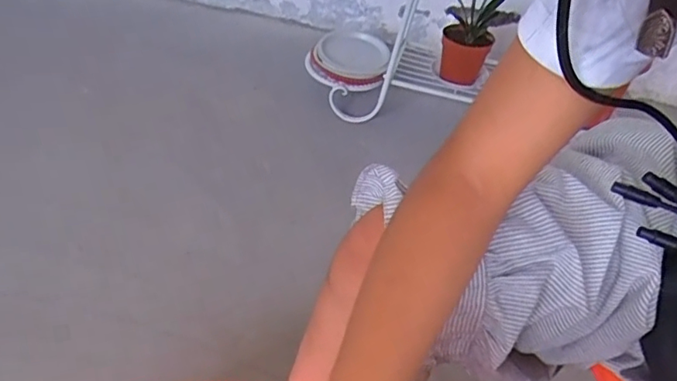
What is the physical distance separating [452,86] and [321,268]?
0.518m

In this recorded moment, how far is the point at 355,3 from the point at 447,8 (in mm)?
258

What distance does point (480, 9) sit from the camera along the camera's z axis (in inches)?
44.59

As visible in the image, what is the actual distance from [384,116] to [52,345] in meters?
0.805

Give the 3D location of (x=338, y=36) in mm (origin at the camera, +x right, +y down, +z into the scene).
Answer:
(1, -371, 1290)

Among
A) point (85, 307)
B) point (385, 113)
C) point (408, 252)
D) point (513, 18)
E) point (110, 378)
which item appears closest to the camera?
point (408, 252)

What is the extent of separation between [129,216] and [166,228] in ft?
0.279

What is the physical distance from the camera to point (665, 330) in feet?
1.409

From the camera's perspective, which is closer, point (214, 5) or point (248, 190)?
point (248, 190)

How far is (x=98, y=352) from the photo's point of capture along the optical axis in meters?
0.813

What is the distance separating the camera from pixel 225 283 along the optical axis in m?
0.913

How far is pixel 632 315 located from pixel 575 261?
8.7 cm

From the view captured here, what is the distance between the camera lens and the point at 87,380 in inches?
31.01

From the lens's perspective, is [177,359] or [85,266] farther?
[85,266]

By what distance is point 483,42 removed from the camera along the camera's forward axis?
116.1 centimetres

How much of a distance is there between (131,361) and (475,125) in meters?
0.688

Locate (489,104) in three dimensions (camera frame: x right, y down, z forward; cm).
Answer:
(9.4, -5.4, 33.3)

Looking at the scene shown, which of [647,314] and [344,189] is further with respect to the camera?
[344,189]

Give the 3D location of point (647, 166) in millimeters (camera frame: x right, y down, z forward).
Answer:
(275, -21, 475)

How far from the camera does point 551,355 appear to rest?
1.641 ft

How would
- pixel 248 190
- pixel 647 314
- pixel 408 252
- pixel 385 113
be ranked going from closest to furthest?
pixel 408 252
pixel 647 314
pixel 248 190
pixel 385 113

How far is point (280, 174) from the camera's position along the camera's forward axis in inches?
45.20

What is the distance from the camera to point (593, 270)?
1.377ft
